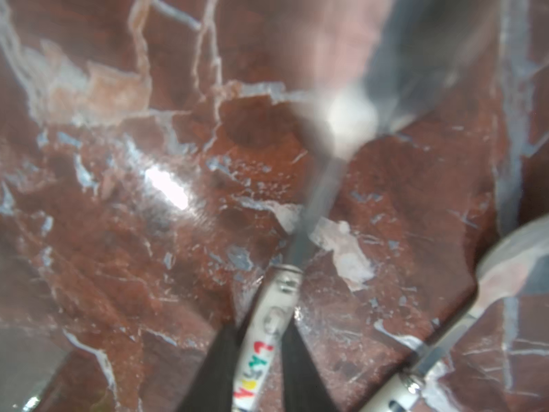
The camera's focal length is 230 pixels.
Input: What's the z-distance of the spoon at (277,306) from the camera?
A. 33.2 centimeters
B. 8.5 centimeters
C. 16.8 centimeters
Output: B.
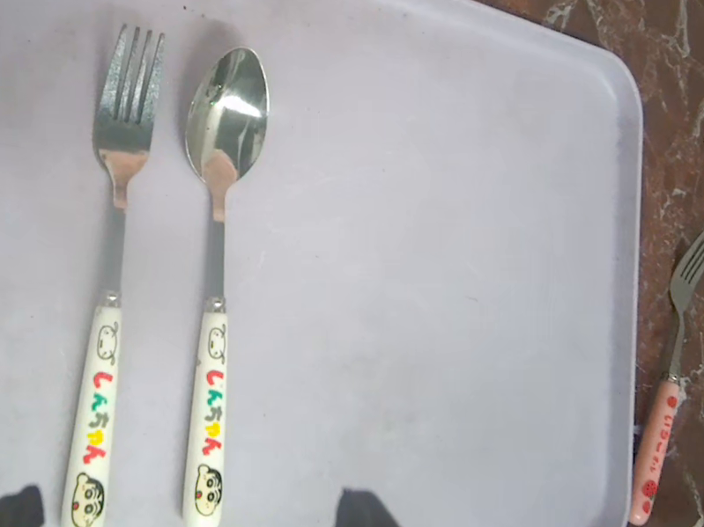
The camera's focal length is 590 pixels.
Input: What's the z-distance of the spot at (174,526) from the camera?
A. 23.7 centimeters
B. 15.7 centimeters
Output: A.
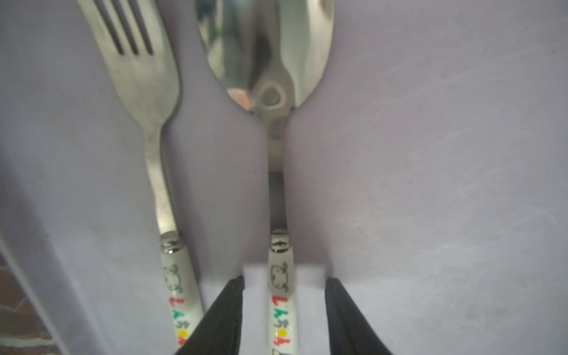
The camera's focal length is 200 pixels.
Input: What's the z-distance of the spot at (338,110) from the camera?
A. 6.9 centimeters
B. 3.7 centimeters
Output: A.
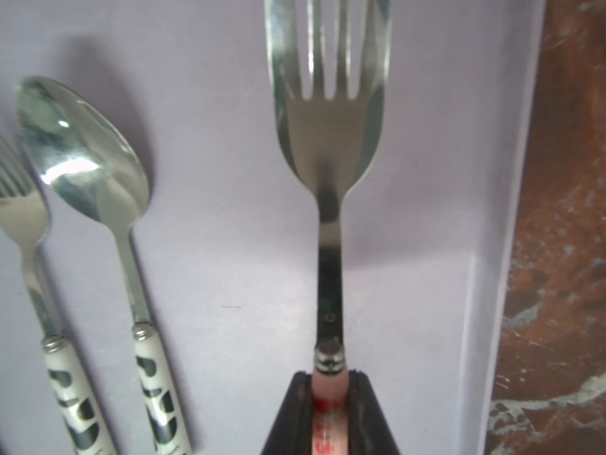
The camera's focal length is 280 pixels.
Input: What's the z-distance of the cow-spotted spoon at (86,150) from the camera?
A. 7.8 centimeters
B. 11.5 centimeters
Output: B.
